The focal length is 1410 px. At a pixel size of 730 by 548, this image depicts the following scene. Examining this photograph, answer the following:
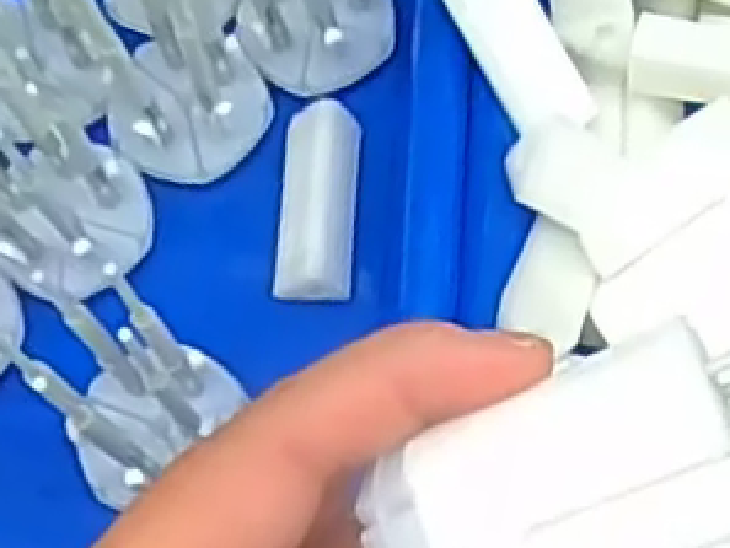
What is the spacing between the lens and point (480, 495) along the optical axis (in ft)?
0.652

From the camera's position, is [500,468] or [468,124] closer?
[500,468]

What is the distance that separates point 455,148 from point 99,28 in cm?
9.3

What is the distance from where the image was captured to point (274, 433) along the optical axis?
204 millimetres

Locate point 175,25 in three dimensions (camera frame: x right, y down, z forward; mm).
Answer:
(-46, -60, 352)

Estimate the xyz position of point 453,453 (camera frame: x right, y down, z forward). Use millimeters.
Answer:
(13, 26, 204)

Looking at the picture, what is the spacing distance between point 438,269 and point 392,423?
104 millimetres

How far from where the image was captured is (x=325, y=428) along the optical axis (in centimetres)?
20.5

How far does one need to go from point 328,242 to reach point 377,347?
125 mm

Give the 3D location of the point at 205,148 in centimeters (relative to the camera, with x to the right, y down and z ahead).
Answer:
(-3.8, -3.0, 34.6)

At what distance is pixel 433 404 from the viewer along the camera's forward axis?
0.207 metres

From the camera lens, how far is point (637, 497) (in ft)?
0.633

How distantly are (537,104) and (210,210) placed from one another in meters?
0.085

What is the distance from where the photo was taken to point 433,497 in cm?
20.0

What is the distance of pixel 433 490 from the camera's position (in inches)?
7.87

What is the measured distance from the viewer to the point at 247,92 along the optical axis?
0.351 meters

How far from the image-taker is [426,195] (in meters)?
0.318

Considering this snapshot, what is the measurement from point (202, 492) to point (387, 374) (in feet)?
0.103

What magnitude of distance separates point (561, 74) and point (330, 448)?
0.136 m

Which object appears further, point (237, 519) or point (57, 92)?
point (57, 92)

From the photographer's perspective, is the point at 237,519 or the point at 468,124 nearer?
the point at 237,519
